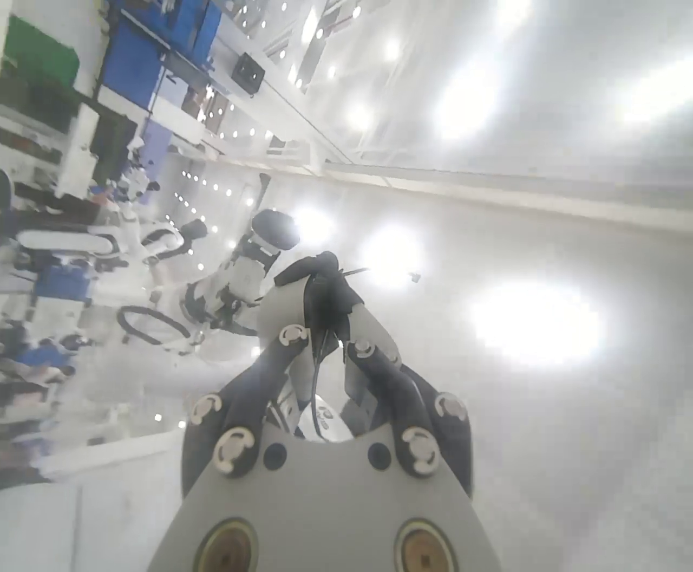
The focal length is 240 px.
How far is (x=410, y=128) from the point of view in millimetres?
4990

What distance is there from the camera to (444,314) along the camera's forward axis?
4646 mm

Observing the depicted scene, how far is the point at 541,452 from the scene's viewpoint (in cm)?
380.6

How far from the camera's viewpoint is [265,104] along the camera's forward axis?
508.5cm

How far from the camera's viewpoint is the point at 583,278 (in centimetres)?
403.0

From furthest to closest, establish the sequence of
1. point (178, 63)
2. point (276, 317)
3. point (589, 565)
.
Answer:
point (178, 63)
point (589, 565)
point (276, 317)

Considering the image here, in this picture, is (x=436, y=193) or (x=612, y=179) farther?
(x=436, y=193)

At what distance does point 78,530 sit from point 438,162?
5.761 meters

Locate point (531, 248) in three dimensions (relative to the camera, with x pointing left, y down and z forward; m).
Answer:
(-3.559, -0.632, 4.344)

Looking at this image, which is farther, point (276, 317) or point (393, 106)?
point (393, 106)

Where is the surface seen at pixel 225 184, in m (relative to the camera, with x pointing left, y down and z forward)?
(2.949, -2.723, 6.606)

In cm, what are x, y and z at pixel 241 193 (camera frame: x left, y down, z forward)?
(256.0, -251.2, 671.0)

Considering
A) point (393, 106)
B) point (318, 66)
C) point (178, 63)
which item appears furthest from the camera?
point (318, 66)

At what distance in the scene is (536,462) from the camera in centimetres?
379.6

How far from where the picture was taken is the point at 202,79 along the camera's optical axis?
4605 mm

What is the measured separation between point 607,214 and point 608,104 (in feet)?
5.202

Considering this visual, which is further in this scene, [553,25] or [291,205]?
[291,205]

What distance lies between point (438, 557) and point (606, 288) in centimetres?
585.3

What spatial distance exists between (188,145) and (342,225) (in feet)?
13.468

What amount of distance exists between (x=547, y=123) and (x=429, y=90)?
211.5 centimetres

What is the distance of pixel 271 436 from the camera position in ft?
0.213

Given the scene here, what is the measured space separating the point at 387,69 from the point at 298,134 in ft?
7.440

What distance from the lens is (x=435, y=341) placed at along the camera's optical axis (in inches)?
182.35
